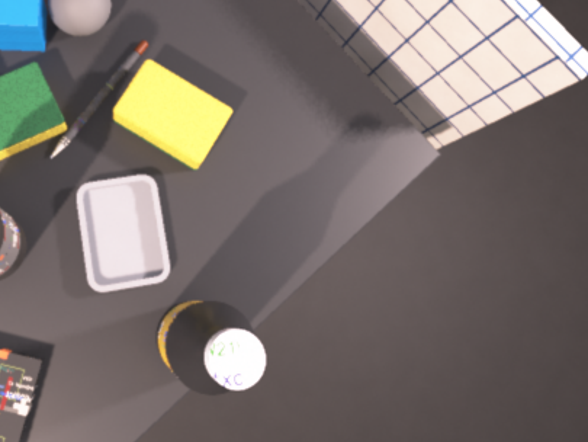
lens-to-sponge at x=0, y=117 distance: 52.0 cm
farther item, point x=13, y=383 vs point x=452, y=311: Point x=452, y=311
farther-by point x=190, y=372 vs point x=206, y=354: 5.6 cm
